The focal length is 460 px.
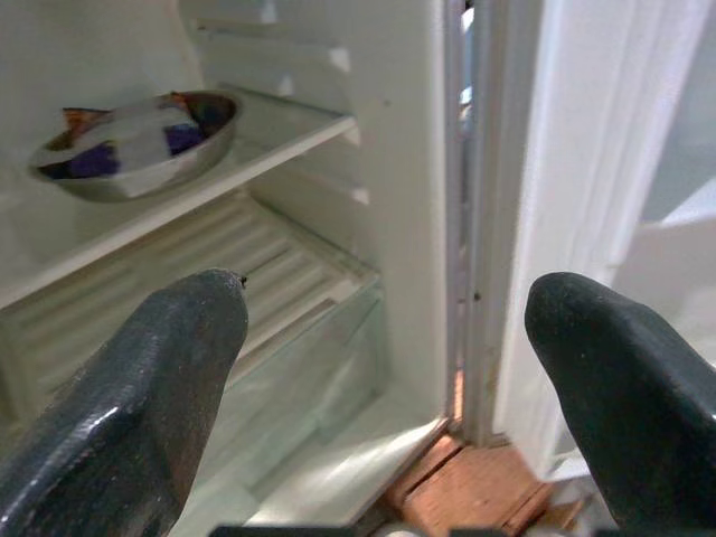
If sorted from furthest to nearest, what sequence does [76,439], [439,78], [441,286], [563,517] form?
1. [563,517]
2. [441,286]
3. [439,78]
4. [76,439]

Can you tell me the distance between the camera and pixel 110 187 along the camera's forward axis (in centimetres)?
31.3

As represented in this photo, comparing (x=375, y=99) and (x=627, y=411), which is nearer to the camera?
(x=627, y=411)

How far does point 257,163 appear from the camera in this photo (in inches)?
13.97

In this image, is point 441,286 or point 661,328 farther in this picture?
point 441,286

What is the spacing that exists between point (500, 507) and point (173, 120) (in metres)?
0.591

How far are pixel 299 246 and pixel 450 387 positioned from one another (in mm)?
254

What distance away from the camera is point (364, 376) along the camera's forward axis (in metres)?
0.620

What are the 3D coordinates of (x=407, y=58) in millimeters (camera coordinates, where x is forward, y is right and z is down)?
(328, 31, -151)

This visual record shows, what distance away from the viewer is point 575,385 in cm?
8.4

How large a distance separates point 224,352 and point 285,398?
43.7cm

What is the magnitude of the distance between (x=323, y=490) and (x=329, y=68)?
481 mm

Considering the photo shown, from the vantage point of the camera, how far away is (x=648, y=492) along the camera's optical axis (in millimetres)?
67

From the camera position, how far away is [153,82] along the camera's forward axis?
514 mm

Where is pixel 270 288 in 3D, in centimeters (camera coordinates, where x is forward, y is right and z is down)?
(48.8, -10.1, 2.3)

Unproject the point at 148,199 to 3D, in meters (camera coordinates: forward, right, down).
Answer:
(0.322, -0.154, -0.048)

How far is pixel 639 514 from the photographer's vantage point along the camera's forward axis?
69 millimetres

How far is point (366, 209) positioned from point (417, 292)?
0.346 ft

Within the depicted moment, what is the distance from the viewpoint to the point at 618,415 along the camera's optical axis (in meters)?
0.072

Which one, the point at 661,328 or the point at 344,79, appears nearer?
the point at 661,328

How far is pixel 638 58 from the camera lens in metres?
0.217

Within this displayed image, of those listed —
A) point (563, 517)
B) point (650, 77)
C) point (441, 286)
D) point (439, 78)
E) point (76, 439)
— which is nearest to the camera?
point (76, 439)

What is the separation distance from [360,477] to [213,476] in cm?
19.2
